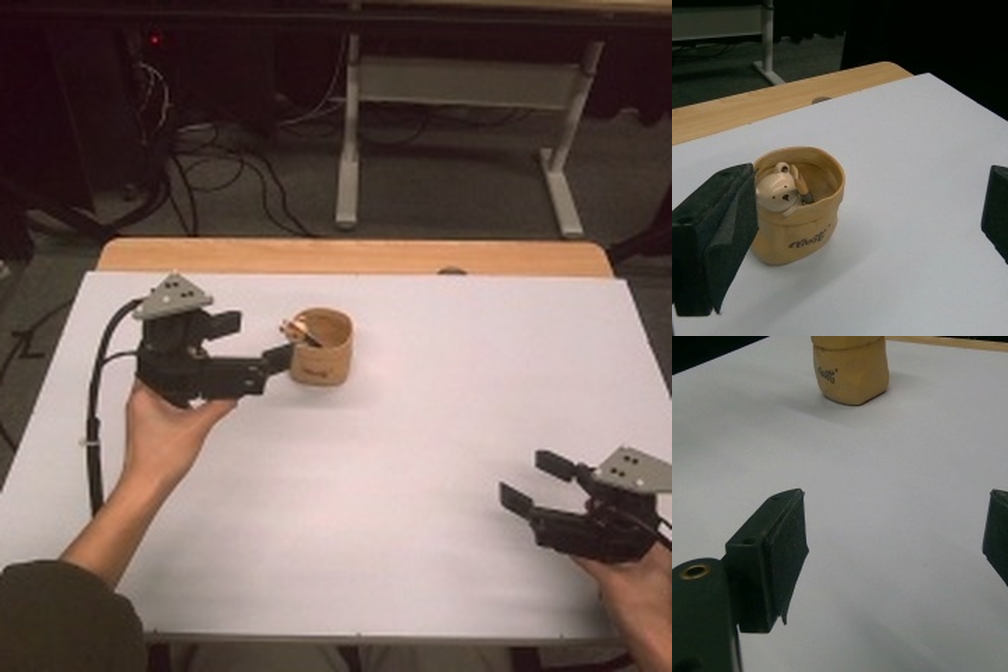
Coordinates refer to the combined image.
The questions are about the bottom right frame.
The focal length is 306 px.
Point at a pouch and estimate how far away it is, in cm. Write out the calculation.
Location: (850, 368)
Endpoints: (815, 370), (888, 370)
Size in pixels = 888 - 815 = 73 px
Real size: about 7.7 cm
Distance = focal length * real size / size in pixels = 306 * 7.7 / 73 = 32.3 cm
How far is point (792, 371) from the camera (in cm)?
43.4
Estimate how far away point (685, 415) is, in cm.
37.0
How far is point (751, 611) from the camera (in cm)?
7.3
